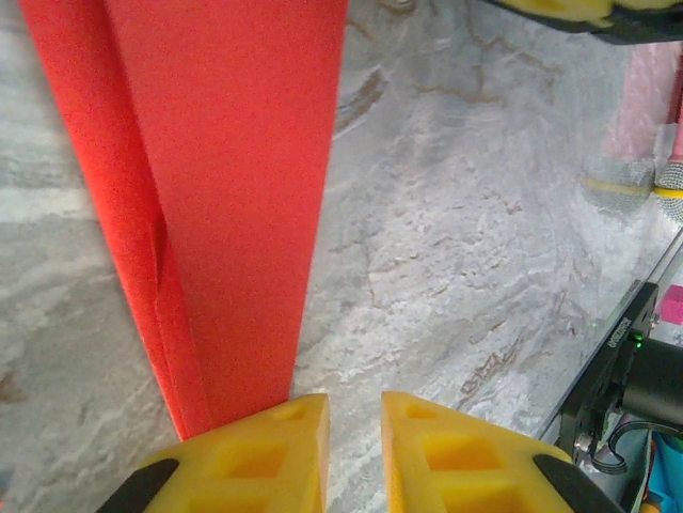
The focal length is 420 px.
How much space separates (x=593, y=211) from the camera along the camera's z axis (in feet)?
0.74

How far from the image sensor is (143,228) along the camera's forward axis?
0.210ft

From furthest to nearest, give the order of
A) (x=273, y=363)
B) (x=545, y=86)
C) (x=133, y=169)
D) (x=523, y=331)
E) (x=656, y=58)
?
(x=656, y=58)
(x=523, y=331)
(x=545, y=86)
(x=273, y=363)
(x=133, y=169)

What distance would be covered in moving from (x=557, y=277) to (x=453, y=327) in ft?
0.31

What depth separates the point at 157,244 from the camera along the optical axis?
6.6 centimetres

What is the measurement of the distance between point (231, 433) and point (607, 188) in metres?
0.24

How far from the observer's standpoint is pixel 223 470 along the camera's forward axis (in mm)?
66

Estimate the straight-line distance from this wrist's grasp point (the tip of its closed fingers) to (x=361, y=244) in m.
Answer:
0.04

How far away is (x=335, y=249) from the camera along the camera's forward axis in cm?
9.6

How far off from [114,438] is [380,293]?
0.07 meters

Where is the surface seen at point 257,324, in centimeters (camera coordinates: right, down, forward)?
(-1.7, 1.3, 8.2)

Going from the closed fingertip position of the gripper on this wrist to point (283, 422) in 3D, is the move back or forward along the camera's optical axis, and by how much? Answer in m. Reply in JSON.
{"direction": "back", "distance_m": 0.018}

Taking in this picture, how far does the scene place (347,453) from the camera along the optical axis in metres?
0.12

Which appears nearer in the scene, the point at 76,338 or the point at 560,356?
the point at 76,338

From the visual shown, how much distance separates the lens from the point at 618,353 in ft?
1.03

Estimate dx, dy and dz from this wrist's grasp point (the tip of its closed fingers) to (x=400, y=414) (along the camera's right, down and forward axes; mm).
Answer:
(9, -6, -15)

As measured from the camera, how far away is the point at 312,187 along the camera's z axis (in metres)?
0.08

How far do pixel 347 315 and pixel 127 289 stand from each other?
0.05 meters

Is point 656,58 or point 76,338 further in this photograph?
point 656,58

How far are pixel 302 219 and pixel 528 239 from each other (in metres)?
0.12

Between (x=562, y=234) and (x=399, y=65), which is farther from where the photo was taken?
(x=562, y=234)

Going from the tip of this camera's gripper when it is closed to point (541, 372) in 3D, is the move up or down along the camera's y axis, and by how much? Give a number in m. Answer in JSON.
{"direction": "down", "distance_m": 0.027}

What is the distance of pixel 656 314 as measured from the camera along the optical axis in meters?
0.39

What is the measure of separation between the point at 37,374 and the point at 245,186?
4.2 cm

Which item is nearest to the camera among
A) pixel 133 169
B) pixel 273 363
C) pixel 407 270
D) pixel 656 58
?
pixel 133 169

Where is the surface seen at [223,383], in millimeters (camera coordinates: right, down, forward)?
(-24, 24, 80)

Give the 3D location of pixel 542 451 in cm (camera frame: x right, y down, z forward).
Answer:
(3.0, 3.0, 6.4)
